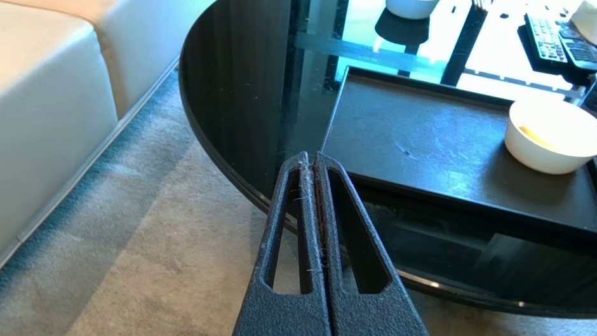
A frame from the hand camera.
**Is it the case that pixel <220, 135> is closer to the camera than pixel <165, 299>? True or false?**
True

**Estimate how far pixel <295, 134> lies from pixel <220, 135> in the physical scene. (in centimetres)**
That's roughly 10.4 centimeters.

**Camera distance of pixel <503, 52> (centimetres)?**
About 81.3 centimeters from the camera.

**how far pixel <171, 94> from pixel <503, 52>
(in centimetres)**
Roughly 94.6 centimeters in a straight line.

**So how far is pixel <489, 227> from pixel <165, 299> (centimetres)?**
Straight line: 64.2 centimeters.

